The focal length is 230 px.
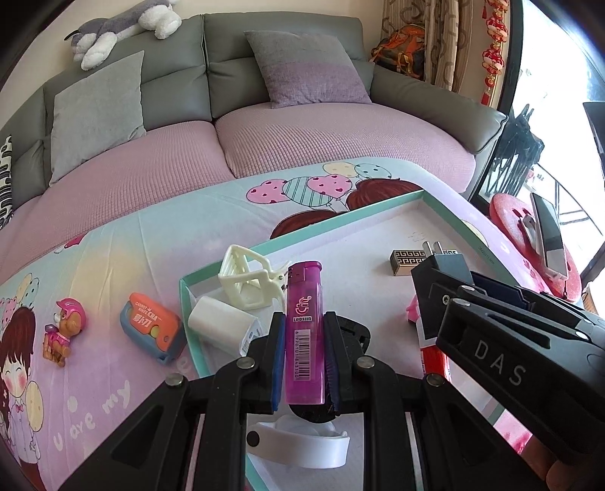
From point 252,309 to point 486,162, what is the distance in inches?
41.35

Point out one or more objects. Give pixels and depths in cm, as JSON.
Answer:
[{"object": "teal-rimmed box", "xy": [340, 223], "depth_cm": 22.6}, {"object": "cream hair clip", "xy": [249, 279], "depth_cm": 15.5}, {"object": "white charger block", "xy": [221, 326], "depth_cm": 13.5}, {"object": "orange-and-blue case", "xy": [151, 326], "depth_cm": 15.5}, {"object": "cartoon-print worktop", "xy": [113, 246], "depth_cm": 23.1}, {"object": "purple lighter", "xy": [304, 332], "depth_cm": 11.3}]

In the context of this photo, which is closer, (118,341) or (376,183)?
(118,341)

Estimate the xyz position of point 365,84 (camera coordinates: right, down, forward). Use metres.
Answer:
(0.297, -0.823, 0.825)

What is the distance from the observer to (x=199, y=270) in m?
0.176

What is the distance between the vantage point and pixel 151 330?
0.503 feet

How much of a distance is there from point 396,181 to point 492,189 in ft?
5.426

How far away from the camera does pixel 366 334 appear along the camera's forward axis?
15.0cm

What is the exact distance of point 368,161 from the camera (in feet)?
1.229

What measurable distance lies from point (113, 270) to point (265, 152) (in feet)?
1.125

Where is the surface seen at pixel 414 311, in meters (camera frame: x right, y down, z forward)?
(0.091, 0.042, 0.168)

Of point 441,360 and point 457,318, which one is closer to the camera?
point 457,318

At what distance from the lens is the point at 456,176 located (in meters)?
0.593

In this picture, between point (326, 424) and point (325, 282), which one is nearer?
point (326, 424)

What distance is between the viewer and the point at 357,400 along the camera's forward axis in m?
0.065

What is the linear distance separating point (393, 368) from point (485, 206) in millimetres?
1439

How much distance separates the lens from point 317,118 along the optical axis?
0.529m

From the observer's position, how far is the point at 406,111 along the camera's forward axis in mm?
741
